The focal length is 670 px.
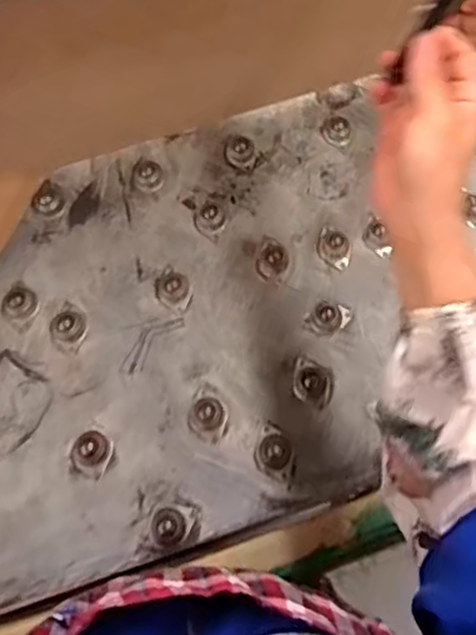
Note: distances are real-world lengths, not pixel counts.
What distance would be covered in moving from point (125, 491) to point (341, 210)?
313mm

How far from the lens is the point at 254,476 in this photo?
596 mm

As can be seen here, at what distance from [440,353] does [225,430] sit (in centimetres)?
25.4

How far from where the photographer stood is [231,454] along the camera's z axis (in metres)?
0.60

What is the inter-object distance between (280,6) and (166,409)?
0.35 metres

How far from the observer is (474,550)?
1.166 ft

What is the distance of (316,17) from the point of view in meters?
0.50

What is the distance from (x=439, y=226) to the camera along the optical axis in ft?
1.25

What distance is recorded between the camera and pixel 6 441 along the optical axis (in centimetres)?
61.2

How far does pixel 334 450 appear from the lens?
1.949ft

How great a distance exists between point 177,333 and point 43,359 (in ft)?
0.39

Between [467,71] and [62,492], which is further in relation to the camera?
[62,492]

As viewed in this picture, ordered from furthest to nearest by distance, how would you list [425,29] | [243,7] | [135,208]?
[135,208] → [243,7] → [425,29]

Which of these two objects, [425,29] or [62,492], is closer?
[425,29]

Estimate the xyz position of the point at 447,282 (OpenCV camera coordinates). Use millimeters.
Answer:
(124, -21, 390)

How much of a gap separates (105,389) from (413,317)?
0.31 meters

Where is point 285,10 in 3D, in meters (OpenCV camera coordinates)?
(0.036, -0.234, 0.478)

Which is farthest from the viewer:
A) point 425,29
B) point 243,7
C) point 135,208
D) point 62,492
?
point 135,208

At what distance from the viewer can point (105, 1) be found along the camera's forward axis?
16.87 inches

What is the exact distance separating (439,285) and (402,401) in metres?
0.08

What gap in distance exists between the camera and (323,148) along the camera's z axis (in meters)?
0.68

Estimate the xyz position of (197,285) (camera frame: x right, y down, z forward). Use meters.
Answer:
(-0.036, -0.033, 0.645)
